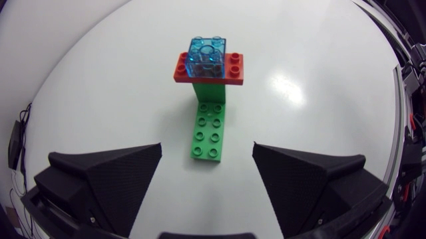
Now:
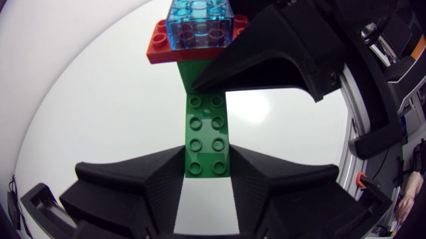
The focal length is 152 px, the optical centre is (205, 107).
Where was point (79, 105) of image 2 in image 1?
[161, 10]
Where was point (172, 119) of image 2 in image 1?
[277, 23]
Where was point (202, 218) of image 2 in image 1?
[318, 106]
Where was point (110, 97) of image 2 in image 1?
[206, 5]
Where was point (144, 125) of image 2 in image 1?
[250, 22]
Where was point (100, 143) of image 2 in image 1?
[194, 30]
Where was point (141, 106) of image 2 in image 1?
[244, 11]
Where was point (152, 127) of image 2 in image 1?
[259, 24]
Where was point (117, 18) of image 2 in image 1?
out of view
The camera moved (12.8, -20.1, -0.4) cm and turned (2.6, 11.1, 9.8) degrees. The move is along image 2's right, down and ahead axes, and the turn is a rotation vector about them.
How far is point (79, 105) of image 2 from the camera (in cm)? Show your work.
Match in image 1: (161, 10)
Lens distortion: too large to triangulate
Estimated depth ≈ 30.4 cm
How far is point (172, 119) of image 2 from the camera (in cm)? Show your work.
Match in image 1: (277, 23)
Lens distortion: too large to triangulate
Estimated depth ≈ 28.4 cm
